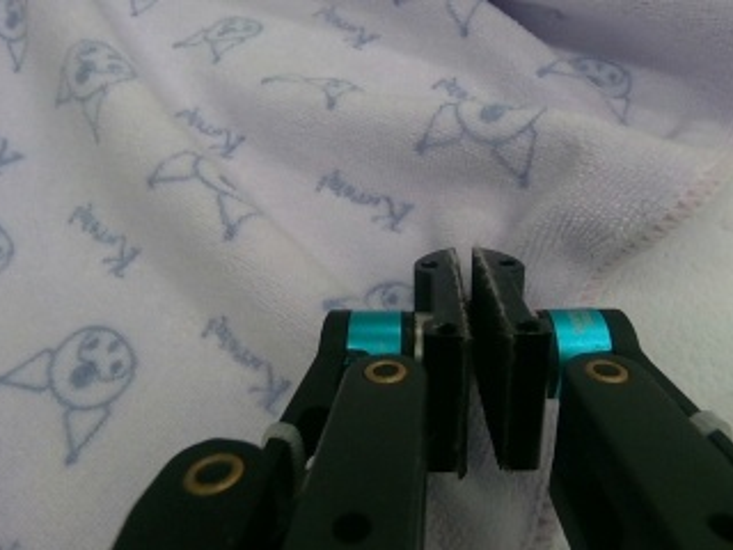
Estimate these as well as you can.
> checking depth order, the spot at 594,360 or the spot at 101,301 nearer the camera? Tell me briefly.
The closer one is the spot at 594,360.
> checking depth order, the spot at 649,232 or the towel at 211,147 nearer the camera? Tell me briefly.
The closer one is the spot at 649,232.
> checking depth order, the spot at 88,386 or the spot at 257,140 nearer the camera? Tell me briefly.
The closer one is the spot at 88,386.
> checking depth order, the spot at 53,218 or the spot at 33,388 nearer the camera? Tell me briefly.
The closer one is the spot at 33,388.
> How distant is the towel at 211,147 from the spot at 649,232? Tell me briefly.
I get 11.7 cm.
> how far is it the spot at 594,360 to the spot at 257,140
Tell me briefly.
I'd say 11.3 cm.
